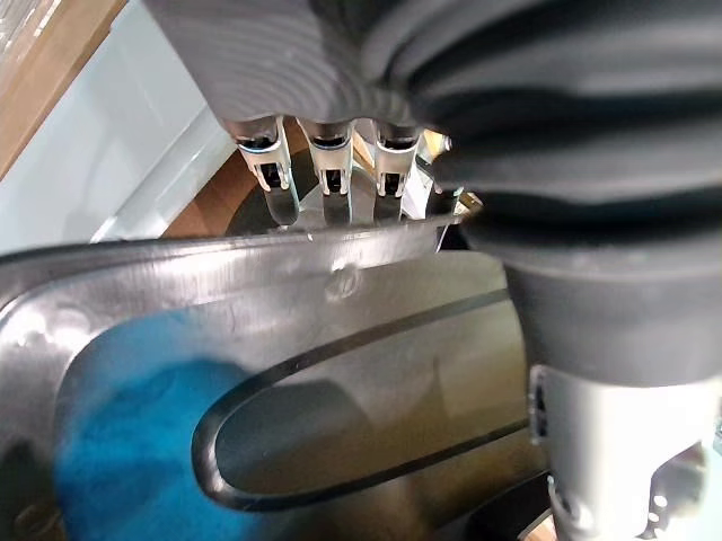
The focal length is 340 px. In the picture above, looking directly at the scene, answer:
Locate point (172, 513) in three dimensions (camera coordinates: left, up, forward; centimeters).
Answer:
(6.4, -7.6, 11.0)

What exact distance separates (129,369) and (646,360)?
0.127 m

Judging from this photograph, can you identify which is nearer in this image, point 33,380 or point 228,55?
point 228,55

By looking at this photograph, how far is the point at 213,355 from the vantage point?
0.116 m

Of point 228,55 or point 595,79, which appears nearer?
point 595,79

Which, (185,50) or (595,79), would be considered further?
(185,50)

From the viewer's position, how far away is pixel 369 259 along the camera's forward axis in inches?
4.27

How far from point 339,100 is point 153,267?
0.206 feet

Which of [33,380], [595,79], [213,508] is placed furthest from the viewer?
[213,508]

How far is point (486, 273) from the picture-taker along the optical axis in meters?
0.153

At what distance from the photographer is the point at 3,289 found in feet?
0.259

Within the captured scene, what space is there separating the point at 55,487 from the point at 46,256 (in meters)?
0.067

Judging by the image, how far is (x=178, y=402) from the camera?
113 millimetres

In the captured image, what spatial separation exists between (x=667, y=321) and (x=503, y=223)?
0.027 m

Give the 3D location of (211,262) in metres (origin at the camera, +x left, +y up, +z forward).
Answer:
(0.043, 0.005, 0.092)

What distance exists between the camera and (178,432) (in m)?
0.114

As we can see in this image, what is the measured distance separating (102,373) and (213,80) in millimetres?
89

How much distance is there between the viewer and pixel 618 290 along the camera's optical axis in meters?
0.049

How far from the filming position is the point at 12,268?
0.078m

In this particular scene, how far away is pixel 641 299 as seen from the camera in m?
0.048

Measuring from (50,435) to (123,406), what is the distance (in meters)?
0.018

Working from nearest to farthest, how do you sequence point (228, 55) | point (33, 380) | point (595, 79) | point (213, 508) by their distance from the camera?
point (595, 79) → point (228, 55) → point (33, 380) → point (213, 508)

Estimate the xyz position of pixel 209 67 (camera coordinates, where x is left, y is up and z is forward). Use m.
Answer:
(0.030, 0.040, 0.065)
